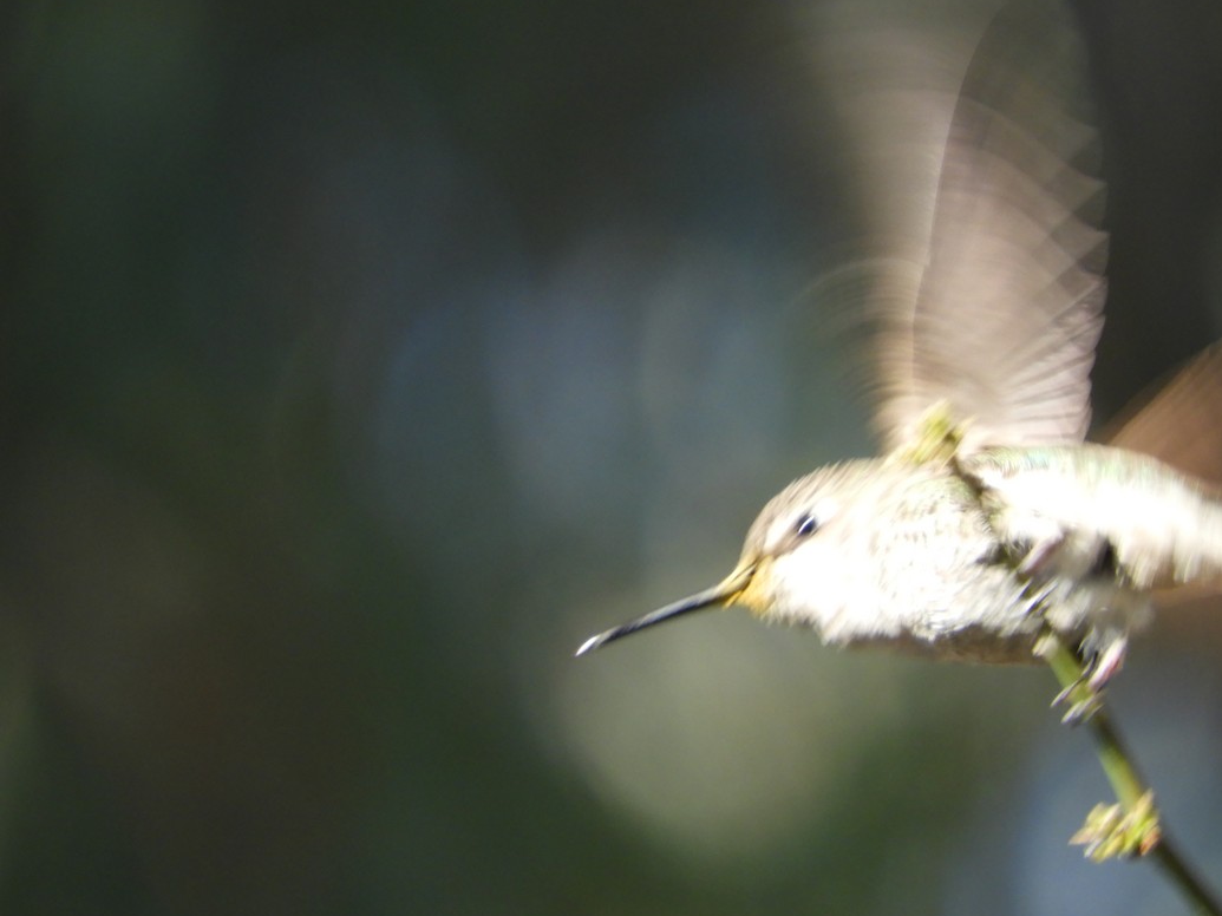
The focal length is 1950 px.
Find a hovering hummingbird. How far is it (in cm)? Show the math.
Position in the image: (1007, 386)
Endpoints: (956, 30), (1030, 659)
Size in pixels = √((1030 - 956)² + (659 - 30)²) = 633 px
Physical size ≈ 7.4 cm
Depth = focal length · physical size / size in pixels = 1950 · 7.4 / 633 = 22.8 cm
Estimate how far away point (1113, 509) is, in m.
0.214
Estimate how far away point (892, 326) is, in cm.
24.7
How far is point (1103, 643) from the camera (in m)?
0.216
